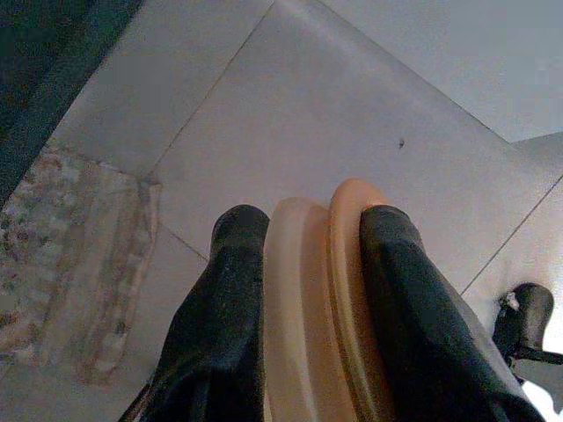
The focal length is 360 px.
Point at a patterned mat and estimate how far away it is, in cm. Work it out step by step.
Position in the image: (76, 254)
Endpoints: (39, 366), (94, 162)
Size in the image = sqrt((94 - 39)^2 + (366 - 162)^2) = 211 px
Real size: about 38.0 cm
Depth = focal length * real size / size in the image = 360 * 38.0 / 211 = 64.8 cm
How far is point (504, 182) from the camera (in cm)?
59.6
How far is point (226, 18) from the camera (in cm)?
62.4
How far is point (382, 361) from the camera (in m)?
0.065
